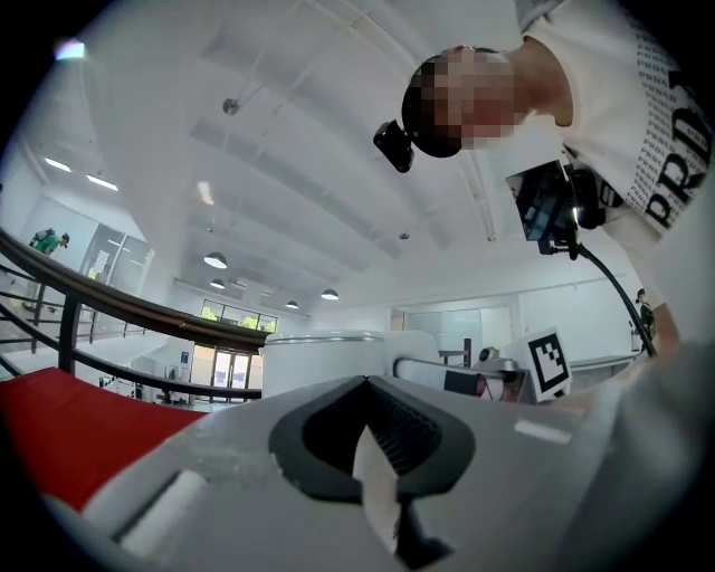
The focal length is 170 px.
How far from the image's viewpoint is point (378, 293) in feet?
18.00

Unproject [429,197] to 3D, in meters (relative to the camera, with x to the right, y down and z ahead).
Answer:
(1.364, -1.790, 2.917)

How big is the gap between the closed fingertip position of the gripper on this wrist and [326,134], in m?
3.01

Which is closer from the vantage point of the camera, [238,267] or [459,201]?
[459,201]

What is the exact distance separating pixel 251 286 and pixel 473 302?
8.06m

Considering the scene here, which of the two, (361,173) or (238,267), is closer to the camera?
(361,173)

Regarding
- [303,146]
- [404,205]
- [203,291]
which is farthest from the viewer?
[203,291]

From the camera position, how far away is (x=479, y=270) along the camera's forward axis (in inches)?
139.88

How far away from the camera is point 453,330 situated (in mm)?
5257

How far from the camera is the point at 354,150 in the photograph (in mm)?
2116

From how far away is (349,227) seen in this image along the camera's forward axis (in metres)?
4.20

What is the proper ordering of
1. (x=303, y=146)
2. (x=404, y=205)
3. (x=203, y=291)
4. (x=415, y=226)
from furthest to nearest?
(x=203, y=291)
(x=415, y=226)
(x=404, y=205)
(x=303, y=146)

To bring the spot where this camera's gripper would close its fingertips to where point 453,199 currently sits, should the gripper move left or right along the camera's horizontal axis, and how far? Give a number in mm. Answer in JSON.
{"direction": "right", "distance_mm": 1818}

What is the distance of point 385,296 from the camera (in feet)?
17.27

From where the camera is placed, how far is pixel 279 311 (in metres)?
7.85

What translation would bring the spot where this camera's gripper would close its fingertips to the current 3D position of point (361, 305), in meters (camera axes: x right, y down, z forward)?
(0.043, 0.562, 5.760)

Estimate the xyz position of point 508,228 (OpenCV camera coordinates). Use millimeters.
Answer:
(3372, -1357, 2940)

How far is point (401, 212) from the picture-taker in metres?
3.52

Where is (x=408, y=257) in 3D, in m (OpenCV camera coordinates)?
(1.485, -0.944, 4.991)

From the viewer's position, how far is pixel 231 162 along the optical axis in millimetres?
2377

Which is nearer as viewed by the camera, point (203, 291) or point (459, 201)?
point (459, 201)

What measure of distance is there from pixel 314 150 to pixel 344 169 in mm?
629

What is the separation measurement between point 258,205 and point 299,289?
16.243 ft

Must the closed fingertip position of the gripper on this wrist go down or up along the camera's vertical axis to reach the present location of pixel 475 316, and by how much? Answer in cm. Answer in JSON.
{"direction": "down", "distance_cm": 89.2}

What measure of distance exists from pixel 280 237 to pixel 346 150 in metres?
3.27

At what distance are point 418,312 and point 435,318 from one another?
0.68m

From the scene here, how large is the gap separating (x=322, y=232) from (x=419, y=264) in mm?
2922
